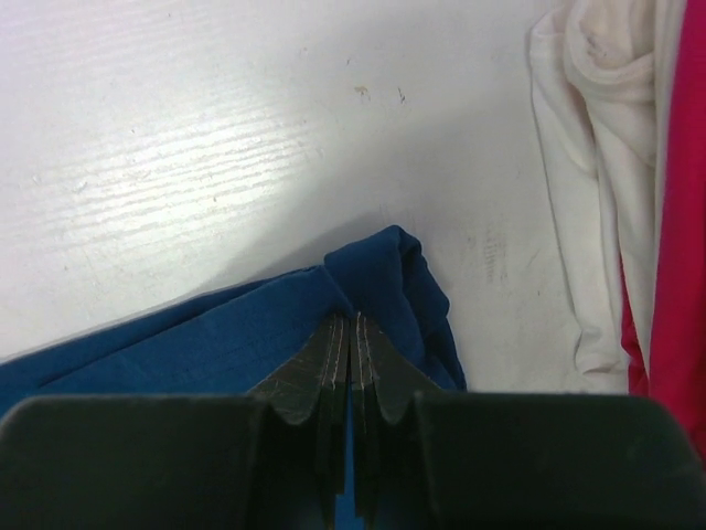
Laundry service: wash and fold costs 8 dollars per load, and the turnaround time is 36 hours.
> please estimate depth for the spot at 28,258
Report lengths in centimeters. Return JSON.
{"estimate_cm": 18.1}
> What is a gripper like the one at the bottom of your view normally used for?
It is normally used for grasping, holding and moving objects.
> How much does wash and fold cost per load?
It costs 8 dollars per load.
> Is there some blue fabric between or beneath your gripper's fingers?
Yes, blue fabric lies at your gripper's fingers.
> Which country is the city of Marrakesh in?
Morocco
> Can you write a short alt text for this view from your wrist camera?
A dark two-fingered gripper over folded blue fabric on a pale surface, with white and pinkish-red cloth at the right.
